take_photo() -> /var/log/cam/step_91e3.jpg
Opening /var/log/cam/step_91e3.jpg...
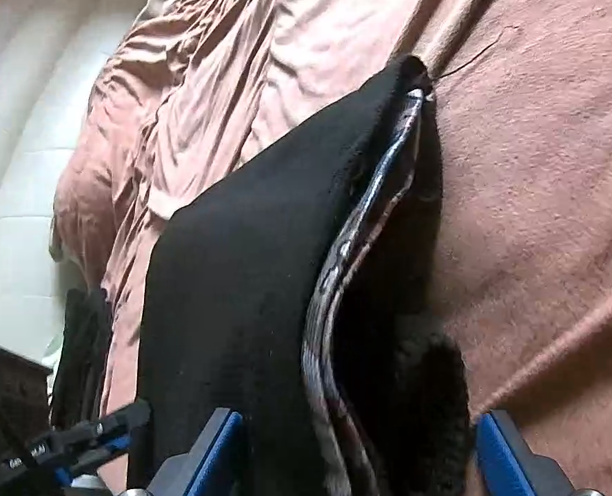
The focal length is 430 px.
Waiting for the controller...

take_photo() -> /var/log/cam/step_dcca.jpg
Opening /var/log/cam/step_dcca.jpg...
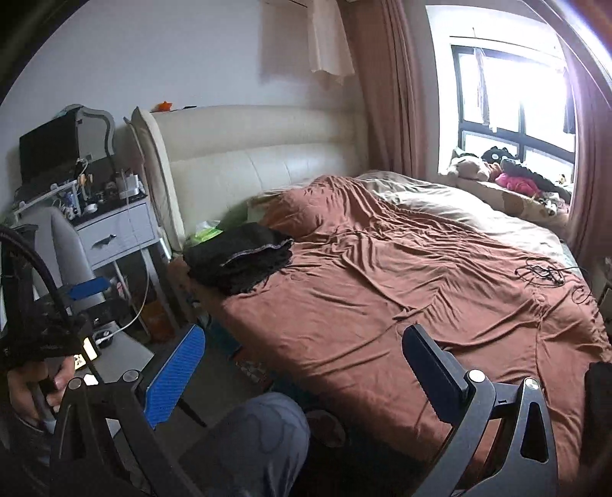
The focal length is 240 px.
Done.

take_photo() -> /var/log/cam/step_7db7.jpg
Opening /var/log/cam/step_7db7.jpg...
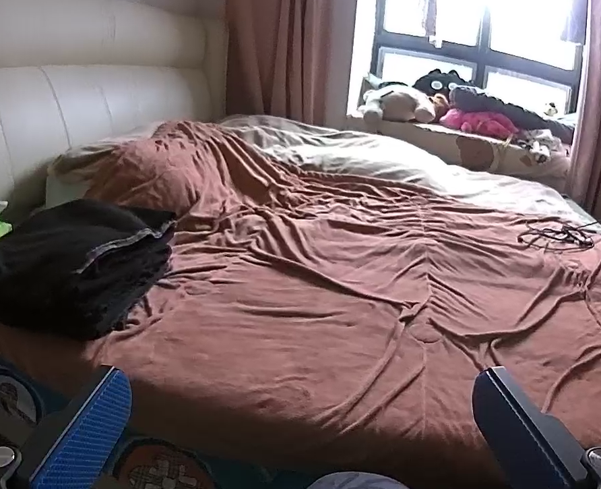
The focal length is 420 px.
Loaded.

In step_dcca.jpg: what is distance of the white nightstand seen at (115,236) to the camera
I'd say 0.618 m.

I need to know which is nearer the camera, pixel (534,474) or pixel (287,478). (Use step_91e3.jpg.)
Should be pixel (534,474).

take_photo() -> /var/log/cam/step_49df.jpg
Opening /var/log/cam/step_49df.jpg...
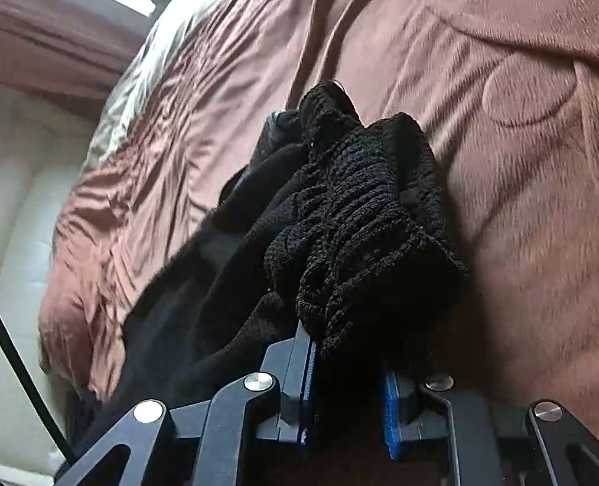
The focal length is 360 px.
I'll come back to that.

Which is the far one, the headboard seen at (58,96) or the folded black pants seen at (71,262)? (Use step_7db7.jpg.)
The headboard, it's more distant.

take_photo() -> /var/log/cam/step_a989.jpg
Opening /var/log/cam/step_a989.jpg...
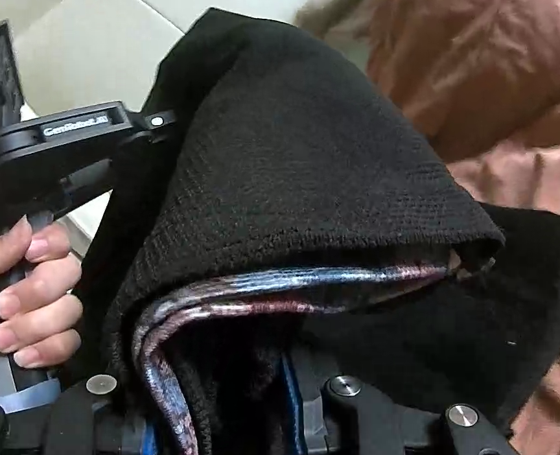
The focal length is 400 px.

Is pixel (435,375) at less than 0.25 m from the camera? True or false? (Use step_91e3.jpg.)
True.

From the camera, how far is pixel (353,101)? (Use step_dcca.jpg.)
That's 1.738 m.

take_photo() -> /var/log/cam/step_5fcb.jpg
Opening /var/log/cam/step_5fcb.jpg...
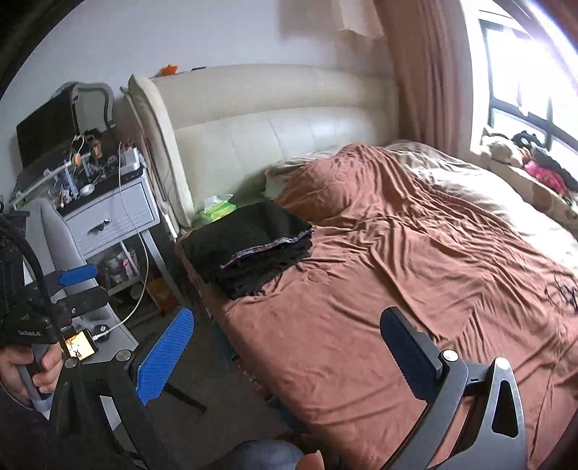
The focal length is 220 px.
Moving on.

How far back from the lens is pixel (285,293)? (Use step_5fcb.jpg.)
Depth: 0.560 m.

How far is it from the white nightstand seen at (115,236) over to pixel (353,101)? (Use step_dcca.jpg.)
My estimate is 2.018 m.

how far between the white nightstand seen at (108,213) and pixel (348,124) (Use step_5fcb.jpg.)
Somewhere around 1.333 m.

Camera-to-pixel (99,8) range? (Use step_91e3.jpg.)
Its depth is about 1.261 m.

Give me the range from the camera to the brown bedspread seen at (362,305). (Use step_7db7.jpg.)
Approximately 0.655 m.

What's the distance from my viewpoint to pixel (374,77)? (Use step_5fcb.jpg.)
1.221 m or so.

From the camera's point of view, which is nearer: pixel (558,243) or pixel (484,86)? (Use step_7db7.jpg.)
Pixel (558,243) is nearer.

